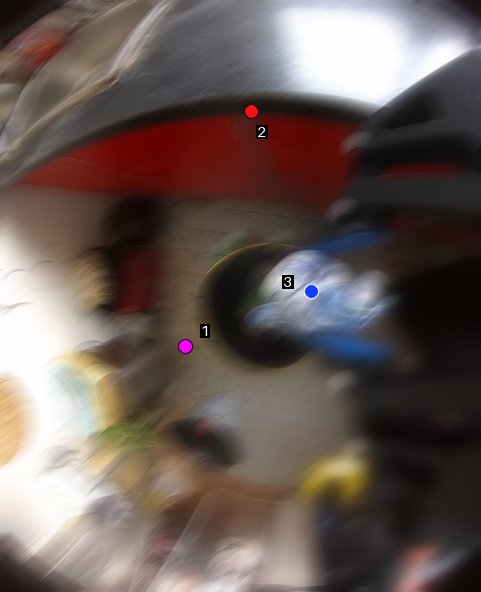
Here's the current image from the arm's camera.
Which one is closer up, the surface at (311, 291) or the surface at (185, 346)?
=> surface at (311, 291)
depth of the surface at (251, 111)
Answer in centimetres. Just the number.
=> 12.8
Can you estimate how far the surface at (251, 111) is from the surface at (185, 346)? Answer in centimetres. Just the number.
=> 106.7
